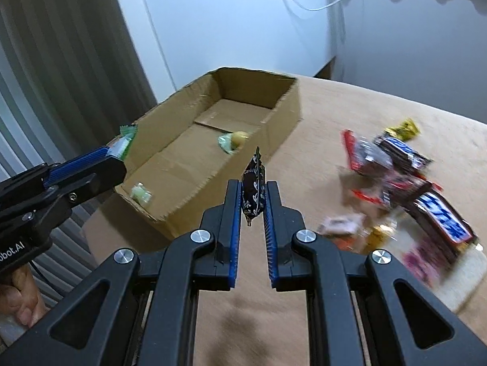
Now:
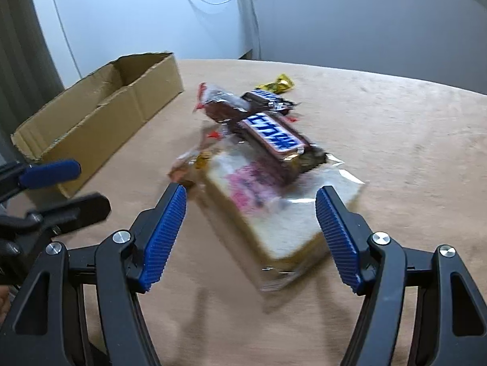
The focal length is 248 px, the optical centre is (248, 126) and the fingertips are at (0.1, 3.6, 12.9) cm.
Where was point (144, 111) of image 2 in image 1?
[270, 147]
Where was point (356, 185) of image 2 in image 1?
[486, 259]
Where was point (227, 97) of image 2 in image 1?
[374, 151]
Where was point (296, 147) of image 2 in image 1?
[464, 237]
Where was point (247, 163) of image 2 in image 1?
[415, 241]
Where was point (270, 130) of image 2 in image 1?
[444, 217]
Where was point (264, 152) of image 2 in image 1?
[438, 238]
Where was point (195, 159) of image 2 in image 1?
[368, 234]
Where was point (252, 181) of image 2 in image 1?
[422, 261]
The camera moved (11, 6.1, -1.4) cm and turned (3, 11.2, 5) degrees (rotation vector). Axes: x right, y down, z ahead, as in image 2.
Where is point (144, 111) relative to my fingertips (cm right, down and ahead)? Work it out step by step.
Match in image 1: (270, 147)
Lens distortion: too large to triangulate
Depth ≈ 31.2 cm
Right of the camera ≈ -13.8 cm
Down from the camera ≈ -2.0 cm
Offset = (right, down, depth) - fingertips = (-13.8, -2.0, 31.2) - (0.1, 3.6, 12.9) = (-13.9, -5.6, 18.3) cm
Between the fingers? no
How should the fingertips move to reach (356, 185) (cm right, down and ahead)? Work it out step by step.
Match in image 1: (486, 259)
Lens distortion: too large to triangulate
Depth ≈ 14.9 cm
Right of the camera ≈ 7.2 cm
Down from the camera ≈ 3.9 cm
Offset = (right, down, depth) - fingertips = (7.2, 3.9, 14.9) - (0.1, 3.6, 12.9) = (7.1, 0.3, 2.0) cm
Between the fingers? no
